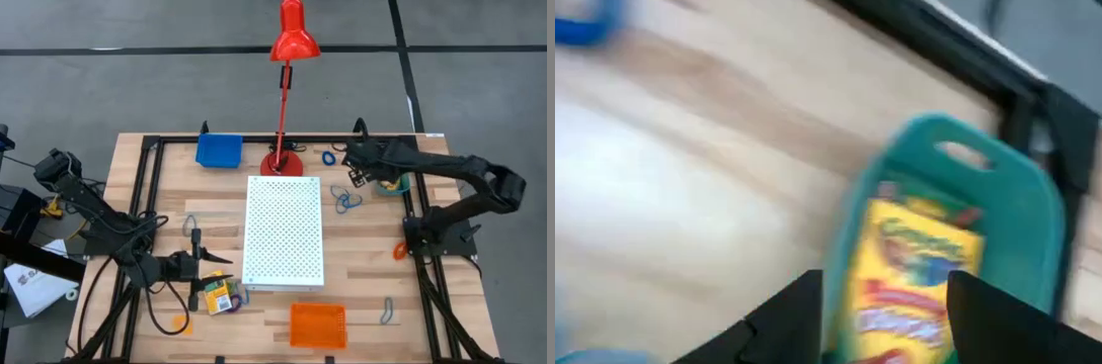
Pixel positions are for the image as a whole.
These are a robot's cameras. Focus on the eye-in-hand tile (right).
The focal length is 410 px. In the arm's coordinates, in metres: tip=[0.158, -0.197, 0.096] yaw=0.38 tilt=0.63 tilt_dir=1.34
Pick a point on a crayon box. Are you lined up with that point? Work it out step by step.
Crayon box: at (913, 290)
Going straight down, the gripper lands at: (783, 281)
Error right in the image ≈ 0.062 m
Error up in the image ≈ -0.004 m
Image right, in the arm's axes = (cos(yaw), sin(yaw)) = (cos(0.38), sin(0.38)) = (0.929, 0.371)
Image up, in the arm's axes = (-sin(yaw), cos(yaw)) = (-0.371, 0.929)
Move = error right × image right + error up × image up = 0.062 × (0.929, 0.371) + (-0.004) × (-0.371, 0.929) = (0.059, 0.019) m
Goal = tip + move = (0.158, -0.197) + (0.059, 0.019) = (0.217, -0.178) m
Length of the move = √(0.059² + 0.019²) = 0.062 m
Lined up (within 0.02 m)? 0.062 ≥ 0.02, so no
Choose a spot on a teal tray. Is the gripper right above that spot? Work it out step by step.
Teal tray: at (1017, 203)
Going straight down, the gripper lands at: (783, 281)
Error right in the image ≈ 0.118 m
Error up in the image ≈ 0.044 m
Image right, in the arm's axes = (cos(yaw), sin(yaw)) = (cos(0.38), sin(0.38)) = (0.929, 0.371)
Image up, in the arm's axes = (-sin(yaw), cos(yaw)) = (-0.371, 0.929)
Move = error right × image right + error up × image up = 0.118 × (0.929, 0.371) + 0.044 × (-0.371, 0.929) = (0.093, 0.085) m
Goal = tip + move = (0.158, -0.197) + (0.093, 0.085) = (0.251, -0.112) m
Length of the move = √(0.093² + 0.085²) = 0.126 m
Lined up (within 0.02 m)? 0.126 ≥ 0.02, so no
